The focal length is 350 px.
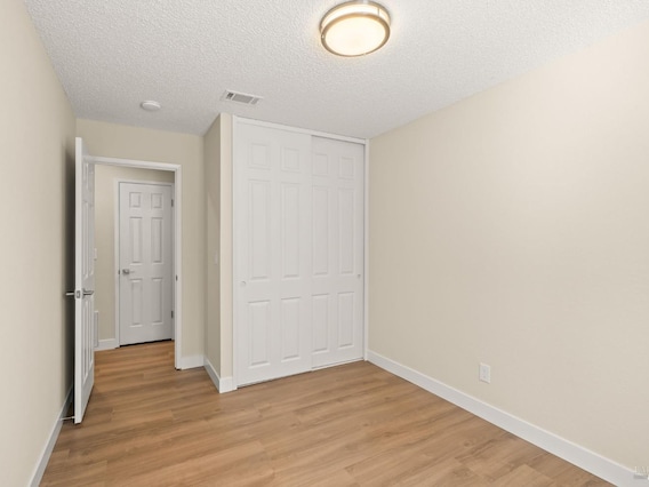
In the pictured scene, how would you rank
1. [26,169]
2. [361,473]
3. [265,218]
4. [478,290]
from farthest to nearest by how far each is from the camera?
[265,218], [478,290], [361,473], [26,169]

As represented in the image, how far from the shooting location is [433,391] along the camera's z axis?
3121 mm

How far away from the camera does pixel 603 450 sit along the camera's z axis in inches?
81.5

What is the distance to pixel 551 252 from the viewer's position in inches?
91.4

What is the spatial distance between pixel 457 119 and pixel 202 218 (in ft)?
8.56

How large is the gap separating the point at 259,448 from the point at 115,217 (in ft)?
11.3

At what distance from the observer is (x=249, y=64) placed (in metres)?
2.24

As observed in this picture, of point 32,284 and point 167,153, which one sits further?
point 167,153

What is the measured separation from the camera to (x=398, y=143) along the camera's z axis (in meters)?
3.54

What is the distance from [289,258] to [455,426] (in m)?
1.97

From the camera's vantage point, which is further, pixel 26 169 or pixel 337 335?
pixel 337 335

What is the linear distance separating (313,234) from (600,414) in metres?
2.54

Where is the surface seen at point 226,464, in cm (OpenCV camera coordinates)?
(-59, 133, 207)

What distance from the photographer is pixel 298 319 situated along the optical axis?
11.6 ft

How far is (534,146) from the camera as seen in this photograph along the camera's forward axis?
2.42m

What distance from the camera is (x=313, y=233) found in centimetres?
364

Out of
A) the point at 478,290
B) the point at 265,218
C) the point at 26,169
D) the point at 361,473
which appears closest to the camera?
the point at 26,169

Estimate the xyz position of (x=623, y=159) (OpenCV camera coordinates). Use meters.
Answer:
(1.64, -0.46, 2.01)

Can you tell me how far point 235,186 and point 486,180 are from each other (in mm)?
2082

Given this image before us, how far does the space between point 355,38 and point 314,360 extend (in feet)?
9.65

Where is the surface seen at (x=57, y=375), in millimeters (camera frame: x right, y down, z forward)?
(-1832, 904, 2316)

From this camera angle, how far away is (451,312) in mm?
2994

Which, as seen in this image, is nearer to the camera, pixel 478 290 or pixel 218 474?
pixel 218 474
